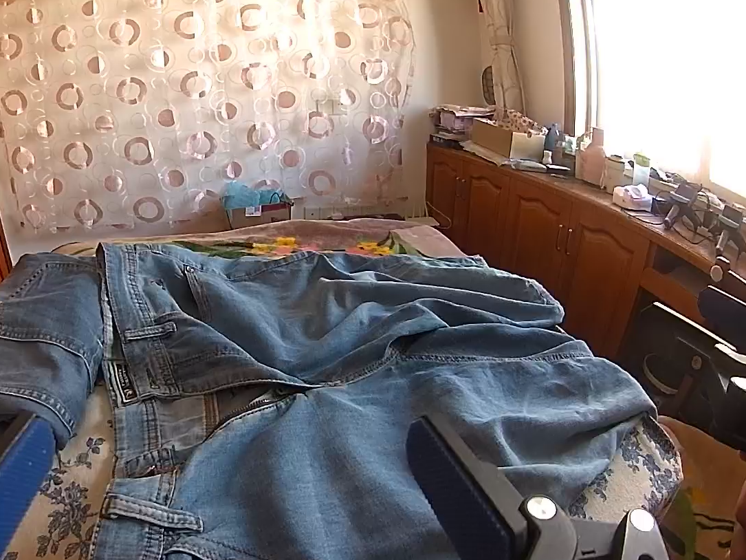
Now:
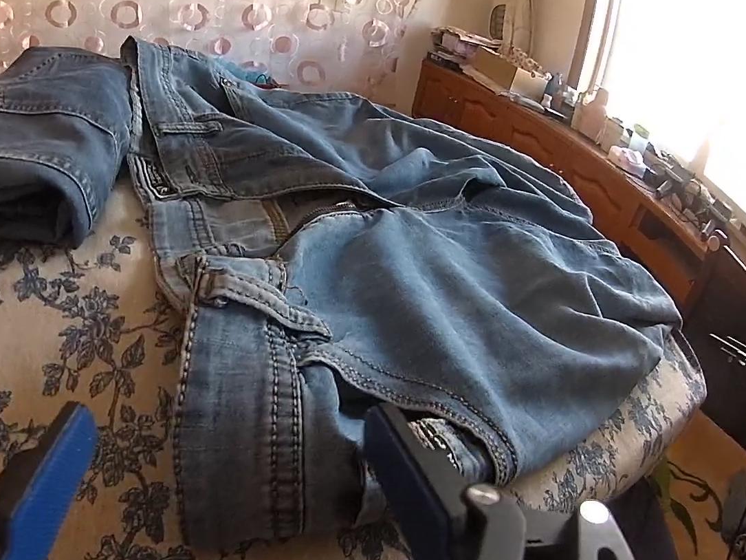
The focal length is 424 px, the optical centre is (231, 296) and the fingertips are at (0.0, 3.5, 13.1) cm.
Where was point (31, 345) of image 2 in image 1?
[31, 522]
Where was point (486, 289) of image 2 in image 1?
[381, 459]
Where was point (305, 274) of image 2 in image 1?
[203, 477]
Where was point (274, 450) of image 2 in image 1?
out of view
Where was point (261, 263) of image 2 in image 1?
[155, 480]
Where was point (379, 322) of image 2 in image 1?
[253, 512]
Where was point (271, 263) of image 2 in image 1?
[164, 479]
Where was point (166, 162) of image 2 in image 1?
[132, 366]
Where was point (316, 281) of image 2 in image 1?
[214, 480]
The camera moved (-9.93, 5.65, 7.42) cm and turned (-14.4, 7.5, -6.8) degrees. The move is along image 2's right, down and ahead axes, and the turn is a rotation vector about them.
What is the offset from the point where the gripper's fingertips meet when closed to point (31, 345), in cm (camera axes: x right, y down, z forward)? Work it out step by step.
In image 1: (31, 522)
Lens distortion: too large to triangulate
Depth by eye ≈ 18.8 cm
Right of the camera ≈ -9.7 cm
Down from the camera ≈ 2.4 cm
From the fingertips = (right, down, depth) - fingertips = (-9.7, 2.4, 18.8) - (0.0, 3.5, 13.1) = (-9.7, -1.1, 5.7) cm
Between the fingers? no
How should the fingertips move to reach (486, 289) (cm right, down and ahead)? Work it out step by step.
In image 1: (381, 459)
Lens distortion: too large to triangulate
Depth by eye ≈ 23.6 cm
Right of the camera ≈ 16.3 cm
Down from the camera ≈ -0.4 cm
From the fingertips = (right, down, depth) - fingertips = (16.3, -0.4, 23.6) - (0.0, 3.5, 13.1) = (16.3, -3.9, 10.5) cm
Between the fingers? no
